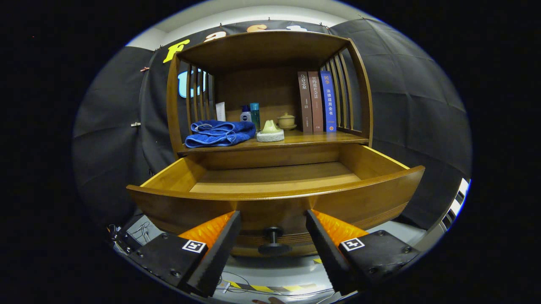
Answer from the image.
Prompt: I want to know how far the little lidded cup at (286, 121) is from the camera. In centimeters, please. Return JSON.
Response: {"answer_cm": 53.5}

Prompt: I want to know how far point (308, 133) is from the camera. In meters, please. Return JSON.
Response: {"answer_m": 0.442}

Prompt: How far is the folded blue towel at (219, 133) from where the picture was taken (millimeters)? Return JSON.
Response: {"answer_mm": 356}

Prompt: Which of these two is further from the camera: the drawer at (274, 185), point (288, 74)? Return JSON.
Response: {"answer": "point (288, 74)"}

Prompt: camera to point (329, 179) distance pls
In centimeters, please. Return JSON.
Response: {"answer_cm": 35.4}

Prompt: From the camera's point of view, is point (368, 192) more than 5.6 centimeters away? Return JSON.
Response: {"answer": true}

